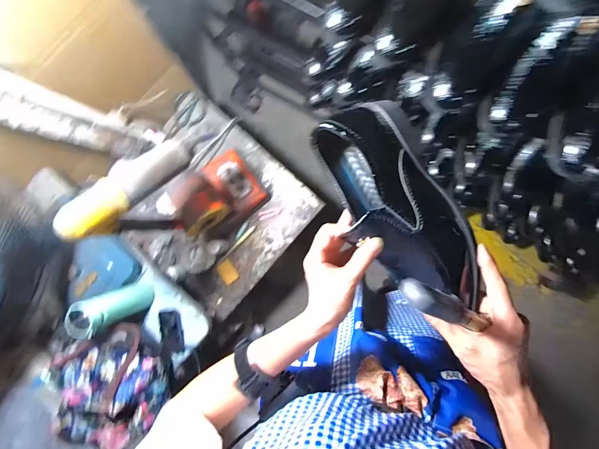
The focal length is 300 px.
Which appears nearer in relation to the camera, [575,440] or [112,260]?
[112,260]

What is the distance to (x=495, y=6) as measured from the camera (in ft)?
1.268

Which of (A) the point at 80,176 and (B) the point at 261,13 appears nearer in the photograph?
(A) the point at 80,176

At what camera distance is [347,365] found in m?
0.427

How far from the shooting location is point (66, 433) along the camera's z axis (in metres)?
0.620

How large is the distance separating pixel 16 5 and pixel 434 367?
102.0cm

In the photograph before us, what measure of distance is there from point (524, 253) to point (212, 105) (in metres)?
1.317

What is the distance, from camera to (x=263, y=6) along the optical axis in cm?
102.2

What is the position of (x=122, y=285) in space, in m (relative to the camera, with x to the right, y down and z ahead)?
(-0.460, 0.159, 0.773)

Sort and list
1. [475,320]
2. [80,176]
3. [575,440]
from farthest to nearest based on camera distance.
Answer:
[575,440] > [80,176] > [475,320]

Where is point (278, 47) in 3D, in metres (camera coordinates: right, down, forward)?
(-0.082, -0.687, 1.155)

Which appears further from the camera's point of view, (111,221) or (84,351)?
(84,351)

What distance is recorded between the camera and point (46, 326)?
0.733m

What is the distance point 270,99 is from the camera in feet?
4.222

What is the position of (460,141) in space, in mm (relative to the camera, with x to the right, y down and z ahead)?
(351, -181, 650)

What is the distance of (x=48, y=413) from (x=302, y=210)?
770 millimetres

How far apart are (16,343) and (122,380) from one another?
0.276 meters

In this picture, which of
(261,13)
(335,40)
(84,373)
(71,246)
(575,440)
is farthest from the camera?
(575,440)

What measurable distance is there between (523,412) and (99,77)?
1.120 m

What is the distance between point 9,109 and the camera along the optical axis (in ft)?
1.857

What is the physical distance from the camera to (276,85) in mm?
1253

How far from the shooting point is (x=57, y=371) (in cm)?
62.7

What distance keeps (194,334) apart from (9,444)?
408 millimetres
